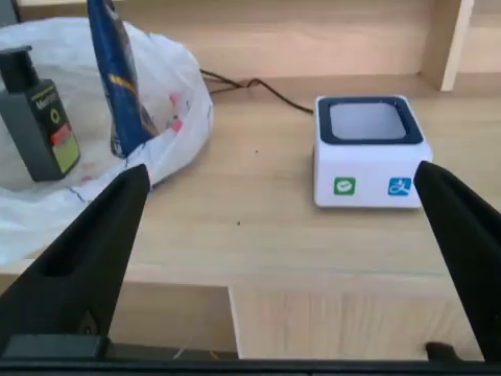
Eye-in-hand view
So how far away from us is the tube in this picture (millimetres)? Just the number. 312
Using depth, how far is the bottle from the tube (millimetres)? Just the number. 112
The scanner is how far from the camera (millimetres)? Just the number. 291
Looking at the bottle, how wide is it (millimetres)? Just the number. 61
